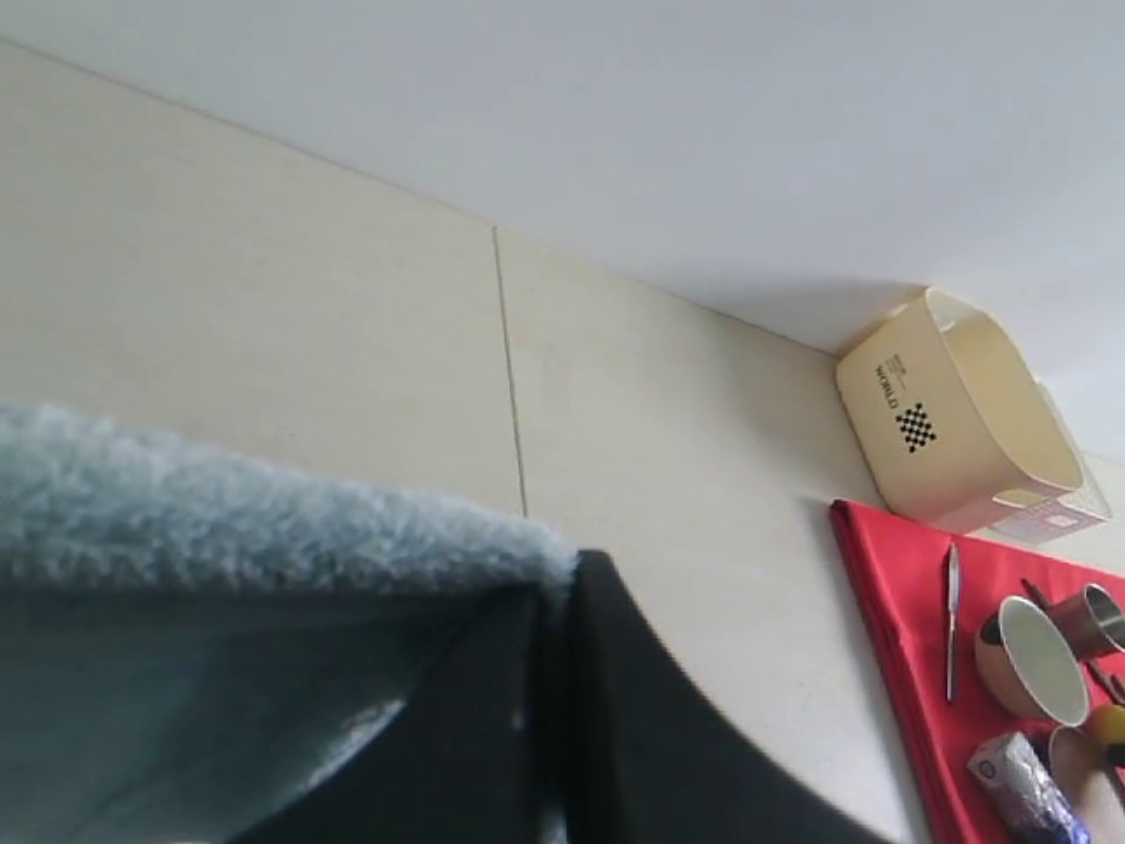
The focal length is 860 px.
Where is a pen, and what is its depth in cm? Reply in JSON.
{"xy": [953, 614], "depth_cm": 90.6}
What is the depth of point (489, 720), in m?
0.076
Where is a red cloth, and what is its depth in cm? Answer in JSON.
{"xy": [888, 651], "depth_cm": 81.3}
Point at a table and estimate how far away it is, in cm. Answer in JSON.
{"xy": [264, 264], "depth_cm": 64.1}
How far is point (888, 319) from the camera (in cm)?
104.2
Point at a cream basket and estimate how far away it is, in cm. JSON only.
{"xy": [943, 412], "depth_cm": 91.1}
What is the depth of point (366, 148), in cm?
73.5
